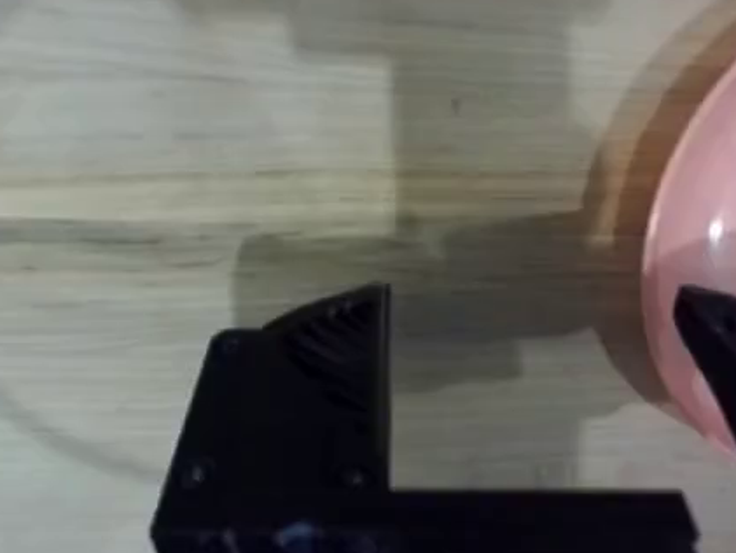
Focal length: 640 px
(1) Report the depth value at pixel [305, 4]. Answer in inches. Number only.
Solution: 7.7
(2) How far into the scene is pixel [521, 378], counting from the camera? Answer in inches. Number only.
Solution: 9.1
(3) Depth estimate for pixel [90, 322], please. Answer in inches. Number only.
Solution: 8.4
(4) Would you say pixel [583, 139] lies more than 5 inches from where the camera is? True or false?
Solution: True
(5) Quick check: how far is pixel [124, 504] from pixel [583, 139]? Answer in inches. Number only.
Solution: 8.1
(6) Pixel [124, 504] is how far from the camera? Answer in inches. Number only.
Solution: 9.1
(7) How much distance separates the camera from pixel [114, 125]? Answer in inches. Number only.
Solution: 7.9
